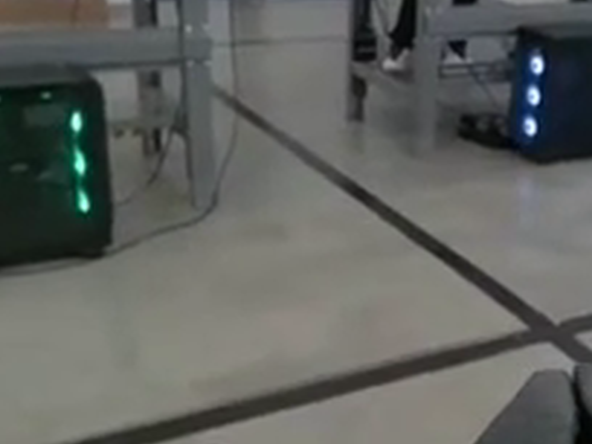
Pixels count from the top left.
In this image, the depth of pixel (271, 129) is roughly 3.76 m.
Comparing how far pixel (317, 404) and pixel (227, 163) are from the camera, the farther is pixel (227, 163).
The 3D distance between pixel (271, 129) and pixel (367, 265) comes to 1.29 m.
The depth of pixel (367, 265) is 2.59 m.
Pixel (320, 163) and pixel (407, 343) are 1.32 m apart.
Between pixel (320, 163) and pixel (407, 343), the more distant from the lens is pixel (320, 163).
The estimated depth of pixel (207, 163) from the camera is 2.97 m.
